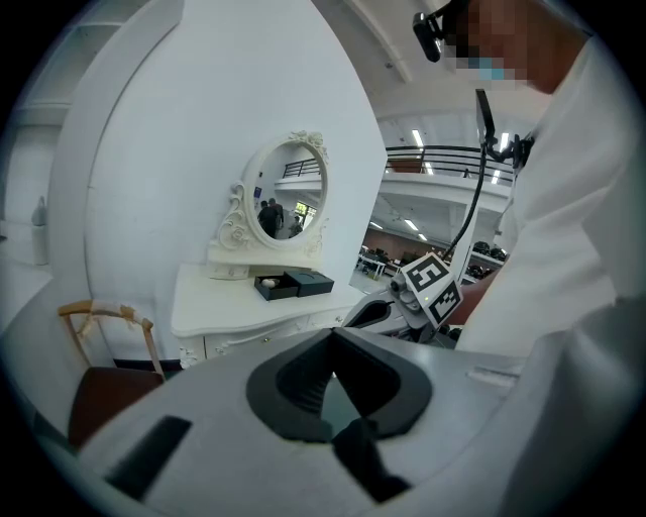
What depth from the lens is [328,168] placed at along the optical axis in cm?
102.1

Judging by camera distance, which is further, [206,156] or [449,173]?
[449,173]

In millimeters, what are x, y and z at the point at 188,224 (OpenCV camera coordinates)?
(-674, -164, 587)

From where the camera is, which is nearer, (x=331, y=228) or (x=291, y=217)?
(x=291, y=217)

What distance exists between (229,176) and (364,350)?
894 millimetres

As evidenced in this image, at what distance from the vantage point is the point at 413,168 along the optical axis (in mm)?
3232

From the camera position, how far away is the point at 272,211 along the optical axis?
0.894 metres

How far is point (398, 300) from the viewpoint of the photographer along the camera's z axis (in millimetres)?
229

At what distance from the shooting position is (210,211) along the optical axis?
642 mm

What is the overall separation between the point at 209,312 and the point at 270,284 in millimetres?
311

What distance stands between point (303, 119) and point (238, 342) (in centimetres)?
122.2

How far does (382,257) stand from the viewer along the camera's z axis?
21.055 feet

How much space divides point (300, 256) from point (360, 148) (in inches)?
44.11

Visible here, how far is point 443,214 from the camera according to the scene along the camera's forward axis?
3717 mm

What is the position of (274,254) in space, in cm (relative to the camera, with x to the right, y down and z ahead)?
(-32.8, -1.9, 93.2)

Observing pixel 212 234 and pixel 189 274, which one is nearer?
pixel 189 274

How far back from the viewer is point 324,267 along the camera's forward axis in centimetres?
136.2
